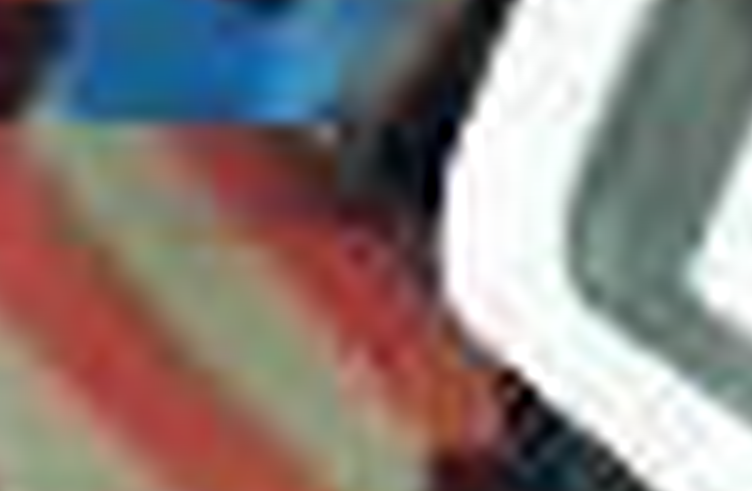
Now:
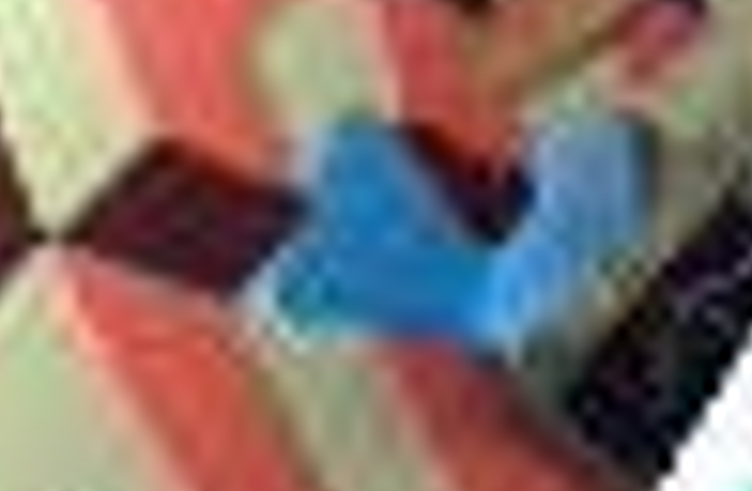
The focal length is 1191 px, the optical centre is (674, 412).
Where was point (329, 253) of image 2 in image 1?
[107, 51]
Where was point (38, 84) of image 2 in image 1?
out of view
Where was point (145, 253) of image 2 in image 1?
out of view
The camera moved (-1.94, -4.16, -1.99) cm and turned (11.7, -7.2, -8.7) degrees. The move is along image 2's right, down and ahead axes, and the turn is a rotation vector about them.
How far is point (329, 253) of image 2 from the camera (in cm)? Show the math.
Same point in image 1: (107, 51)
Lens distortion: too large to triangulate
Depth by eye ≈ 187.2 cm
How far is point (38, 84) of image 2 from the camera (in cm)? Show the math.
Same point in image 1: out of view, so can't triangulate
Depth by eye ≈ 194.2 cm
